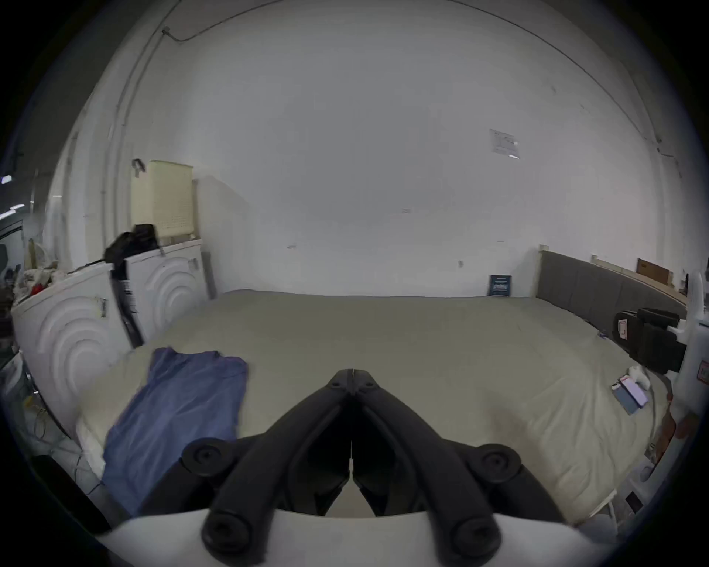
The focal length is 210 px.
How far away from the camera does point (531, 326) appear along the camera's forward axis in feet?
2.246

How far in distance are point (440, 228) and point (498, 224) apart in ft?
1.280

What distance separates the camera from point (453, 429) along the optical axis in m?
0.332

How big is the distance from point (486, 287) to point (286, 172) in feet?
4.474

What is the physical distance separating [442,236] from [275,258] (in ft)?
3.168

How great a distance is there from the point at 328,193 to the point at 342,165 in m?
0.174

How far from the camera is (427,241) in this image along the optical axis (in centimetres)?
109.3

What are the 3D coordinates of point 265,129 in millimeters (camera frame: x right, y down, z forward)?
(-526, -917, 939)

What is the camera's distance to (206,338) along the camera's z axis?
63.9 cm

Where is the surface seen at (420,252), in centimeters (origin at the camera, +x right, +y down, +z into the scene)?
(36.1, -17.6, 111.2)

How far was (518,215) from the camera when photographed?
1.003m

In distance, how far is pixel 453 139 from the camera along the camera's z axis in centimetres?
91.7

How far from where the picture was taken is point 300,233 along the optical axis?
112.0cm

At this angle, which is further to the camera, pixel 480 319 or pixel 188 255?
pixel 188 255

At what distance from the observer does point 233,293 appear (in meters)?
1.132

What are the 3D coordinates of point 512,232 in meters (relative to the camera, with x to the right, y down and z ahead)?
(0.978, -0.326, 1.036)

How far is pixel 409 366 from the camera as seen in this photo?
545mm

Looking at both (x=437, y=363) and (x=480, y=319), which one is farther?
(x=480, y=319)

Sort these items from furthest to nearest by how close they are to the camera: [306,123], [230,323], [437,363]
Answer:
1. [306,123]
2. [230,323]
3. [437,363]

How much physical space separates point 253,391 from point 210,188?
128.7cm

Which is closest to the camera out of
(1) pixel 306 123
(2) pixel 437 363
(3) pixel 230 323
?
(2) pixel 437 363

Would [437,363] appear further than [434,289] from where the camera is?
No

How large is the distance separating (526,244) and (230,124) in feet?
6.739
